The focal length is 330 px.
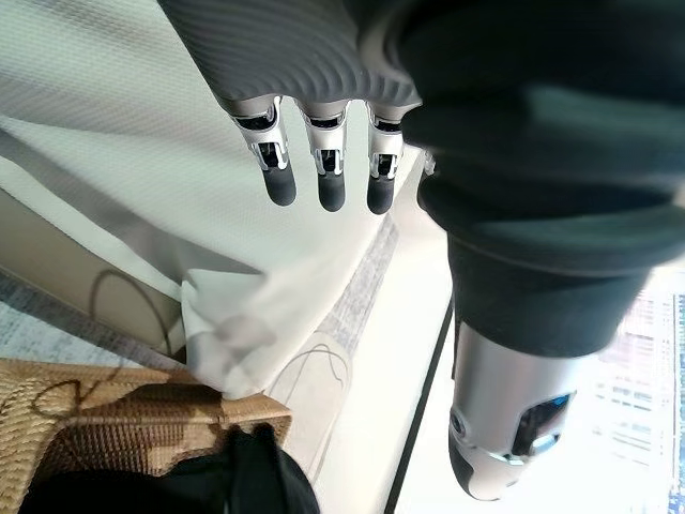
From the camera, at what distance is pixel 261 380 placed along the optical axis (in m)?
0.521

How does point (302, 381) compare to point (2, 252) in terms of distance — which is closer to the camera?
point (2, 252)

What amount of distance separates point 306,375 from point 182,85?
0.920 metres

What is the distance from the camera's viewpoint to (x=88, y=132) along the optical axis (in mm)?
217

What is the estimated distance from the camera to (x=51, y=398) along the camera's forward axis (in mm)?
339

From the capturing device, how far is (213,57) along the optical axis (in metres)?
0.074

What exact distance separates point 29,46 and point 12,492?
38.2 centimetres

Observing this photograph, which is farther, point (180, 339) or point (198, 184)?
point (180, 339)

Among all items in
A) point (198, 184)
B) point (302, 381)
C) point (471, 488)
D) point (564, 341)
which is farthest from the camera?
point (302, 381)

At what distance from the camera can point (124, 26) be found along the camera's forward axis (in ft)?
0.603

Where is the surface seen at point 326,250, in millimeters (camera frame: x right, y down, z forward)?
(-23, -26, 345)

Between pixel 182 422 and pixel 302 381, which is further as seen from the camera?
pixel 302 381

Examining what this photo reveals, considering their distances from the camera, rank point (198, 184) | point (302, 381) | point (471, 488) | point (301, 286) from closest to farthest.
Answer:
point (471, 488) → point (198, 184) → point (301, 286) → point (302, 381)

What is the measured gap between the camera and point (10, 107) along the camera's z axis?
199mm

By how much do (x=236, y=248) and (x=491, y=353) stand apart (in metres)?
0.264

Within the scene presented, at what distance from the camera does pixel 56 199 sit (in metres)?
0.265

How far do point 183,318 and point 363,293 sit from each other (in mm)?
903

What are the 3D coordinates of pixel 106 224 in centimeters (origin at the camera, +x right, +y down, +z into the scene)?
(-21.2, -4.4, 29.1)

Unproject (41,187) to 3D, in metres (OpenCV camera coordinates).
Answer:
(-0.237, -0.067, 0.256)

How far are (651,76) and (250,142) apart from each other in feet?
0.409

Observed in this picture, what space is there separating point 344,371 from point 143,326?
0.917m

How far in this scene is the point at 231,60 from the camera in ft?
0.242

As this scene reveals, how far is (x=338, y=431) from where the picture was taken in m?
1.251
